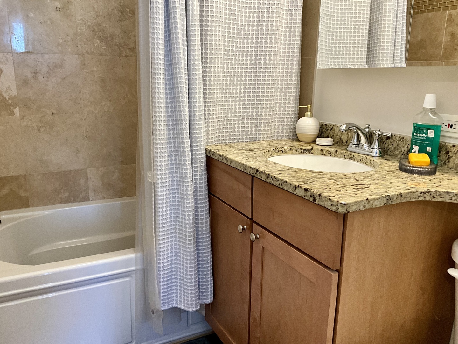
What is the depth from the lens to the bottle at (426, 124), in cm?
120.7
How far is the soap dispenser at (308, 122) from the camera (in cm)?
165.2
